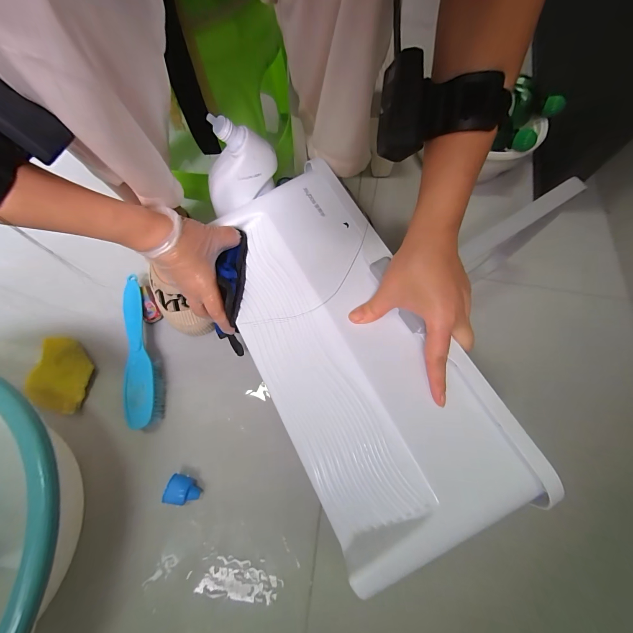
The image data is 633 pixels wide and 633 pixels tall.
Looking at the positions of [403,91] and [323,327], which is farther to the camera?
[323,327]

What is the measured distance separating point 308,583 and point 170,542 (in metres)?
0.177

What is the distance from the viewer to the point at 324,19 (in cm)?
23.4

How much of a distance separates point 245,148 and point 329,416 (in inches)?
11.87

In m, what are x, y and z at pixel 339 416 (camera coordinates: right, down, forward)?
(0.023, 0.100, 0.283)

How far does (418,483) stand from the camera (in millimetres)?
247

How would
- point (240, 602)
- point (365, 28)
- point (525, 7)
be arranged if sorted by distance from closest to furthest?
point (525, 7), point (365, 28), point (240, 602)

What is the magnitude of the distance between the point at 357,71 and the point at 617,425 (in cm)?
64.6

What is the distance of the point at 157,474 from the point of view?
38.1 centimetres

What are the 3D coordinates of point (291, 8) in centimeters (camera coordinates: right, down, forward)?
(-1.9, -24.3, 22.8)

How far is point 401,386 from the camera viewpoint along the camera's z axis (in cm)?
27.3

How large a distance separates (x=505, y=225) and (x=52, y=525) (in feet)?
1.712

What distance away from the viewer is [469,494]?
0.787 feet

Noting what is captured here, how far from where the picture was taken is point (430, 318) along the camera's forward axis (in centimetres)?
24.9

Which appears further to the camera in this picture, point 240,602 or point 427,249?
point 240,602

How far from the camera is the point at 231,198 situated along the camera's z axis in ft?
1.172

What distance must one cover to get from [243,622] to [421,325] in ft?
1.326

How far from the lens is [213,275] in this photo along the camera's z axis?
12.51 inches

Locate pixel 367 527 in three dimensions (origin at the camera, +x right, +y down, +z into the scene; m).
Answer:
(0.048, 0.195, 0.262)

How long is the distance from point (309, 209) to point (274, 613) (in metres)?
0.482

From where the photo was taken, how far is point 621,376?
18.66 inches

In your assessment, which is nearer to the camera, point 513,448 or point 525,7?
point 525,7

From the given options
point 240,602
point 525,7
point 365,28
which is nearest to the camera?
point 525,7
